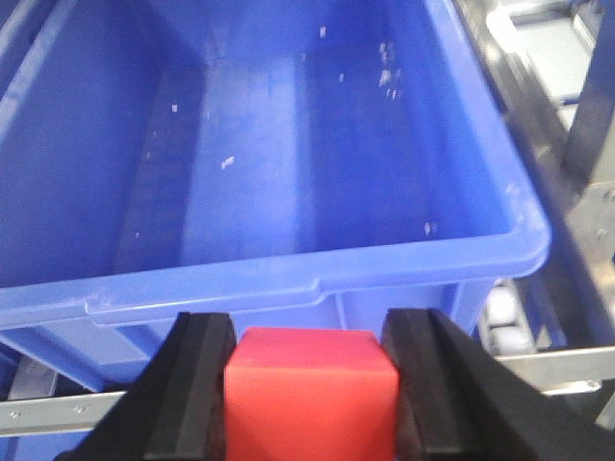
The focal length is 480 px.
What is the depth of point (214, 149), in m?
0.559
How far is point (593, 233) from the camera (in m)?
0.393
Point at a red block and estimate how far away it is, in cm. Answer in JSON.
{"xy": [310, 394], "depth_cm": 8.7}
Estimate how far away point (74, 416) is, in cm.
39.7
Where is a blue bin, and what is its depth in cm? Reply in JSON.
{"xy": [300, 162], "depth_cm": 52.7}
